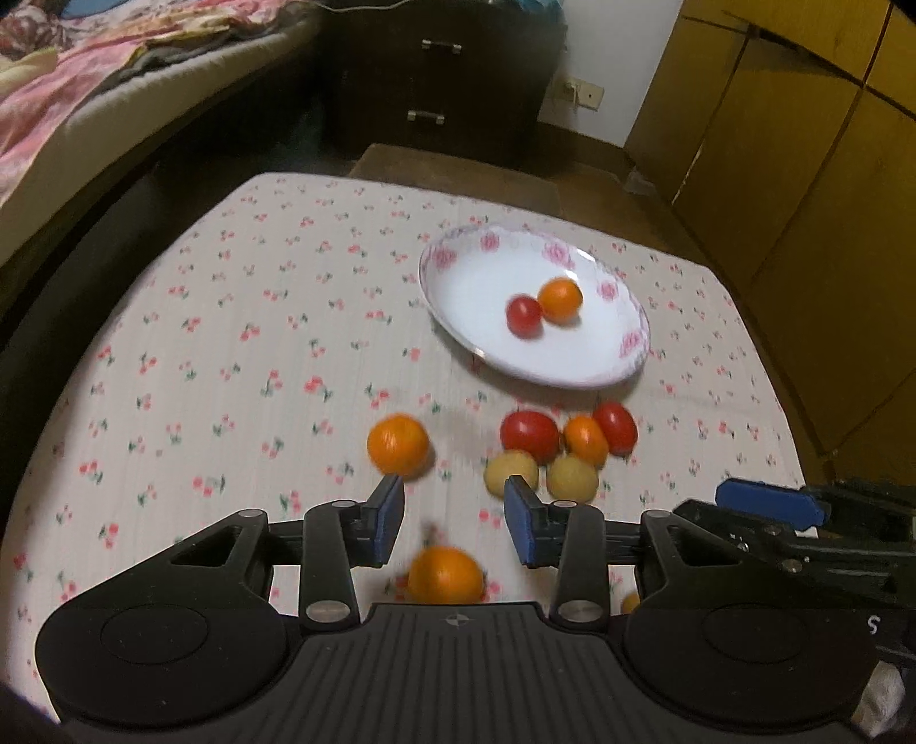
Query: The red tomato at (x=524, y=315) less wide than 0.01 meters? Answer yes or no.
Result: no
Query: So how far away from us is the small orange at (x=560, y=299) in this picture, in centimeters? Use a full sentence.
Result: Measured from the camera, the small orange at (x=560, y=299) is 31.9 centimeters away.
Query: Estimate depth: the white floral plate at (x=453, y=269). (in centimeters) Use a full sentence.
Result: The white floral plate at (x=453, y=269) lies at roughly 34.3 centimeters from the camera.
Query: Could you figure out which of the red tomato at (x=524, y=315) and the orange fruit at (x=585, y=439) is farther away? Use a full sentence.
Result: Of the red tomato at (x=524, y=315) and the orange fruit at (x=585, y=439), the one farther from the camera is the red tomato.
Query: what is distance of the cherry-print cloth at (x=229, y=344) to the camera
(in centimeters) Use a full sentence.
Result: Looking through the camera, the cherry-print cloth at (x=229, y=344) is about 26.4 centimeters away.
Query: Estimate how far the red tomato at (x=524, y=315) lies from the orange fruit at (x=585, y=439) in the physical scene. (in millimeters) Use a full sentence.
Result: The vector from the orange fruit at (x=585, y=439) to the red tomato at (x=524, y=315) has a length of 105 millimeters.
